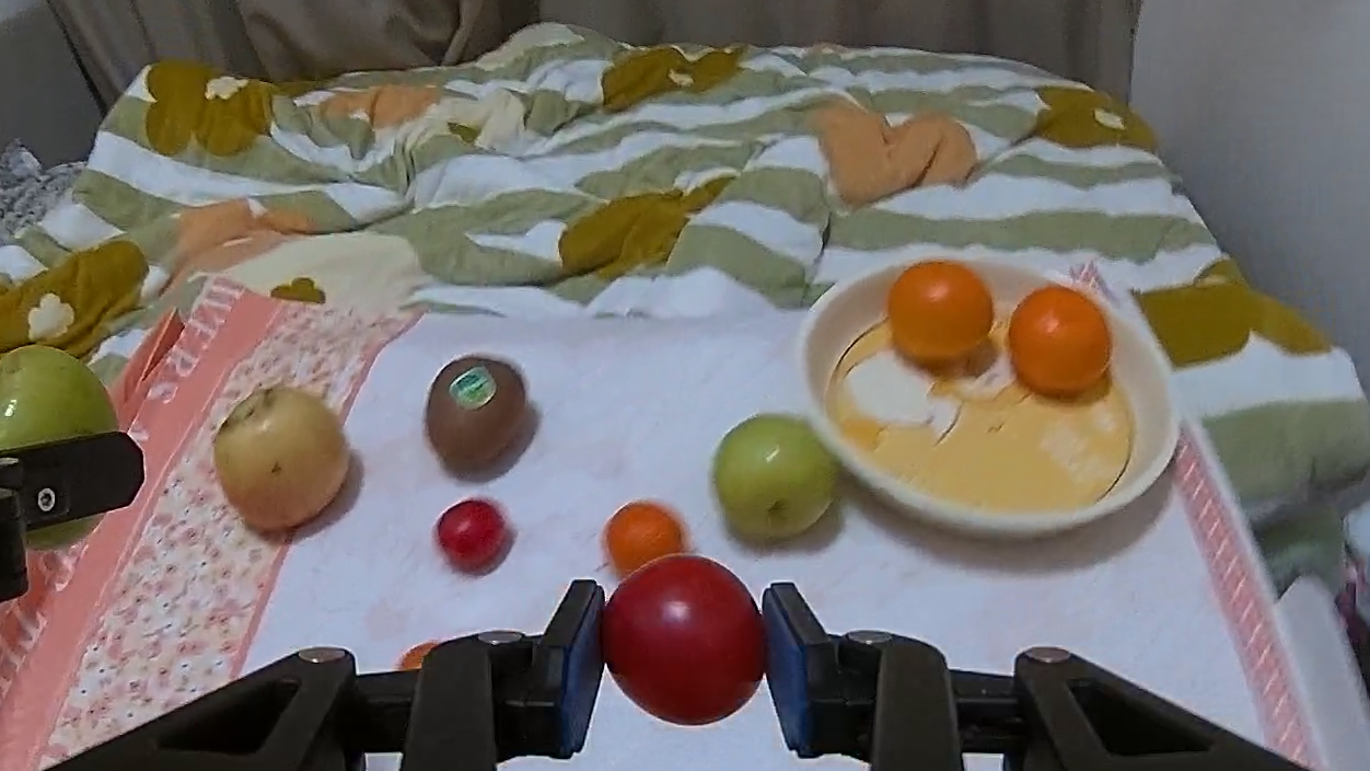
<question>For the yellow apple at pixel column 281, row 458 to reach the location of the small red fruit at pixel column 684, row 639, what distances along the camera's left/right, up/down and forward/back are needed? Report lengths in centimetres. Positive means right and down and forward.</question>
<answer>(19.2, 1.2, -23.7)</answer>
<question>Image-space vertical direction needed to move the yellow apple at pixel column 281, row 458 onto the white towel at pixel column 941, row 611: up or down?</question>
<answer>down</answer>
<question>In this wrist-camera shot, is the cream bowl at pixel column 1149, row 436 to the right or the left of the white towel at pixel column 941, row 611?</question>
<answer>right</answer>
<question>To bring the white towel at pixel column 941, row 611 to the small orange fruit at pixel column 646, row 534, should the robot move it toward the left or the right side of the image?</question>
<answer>left</answer>
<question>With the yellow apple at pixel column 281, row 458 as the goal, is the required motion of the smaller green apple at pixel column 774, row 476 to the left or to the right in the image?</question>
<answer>left</answer>
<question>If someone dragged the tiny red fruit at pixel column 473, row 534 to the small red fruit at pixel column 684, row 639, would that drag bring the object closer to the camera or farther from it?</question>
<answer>closer</answer>
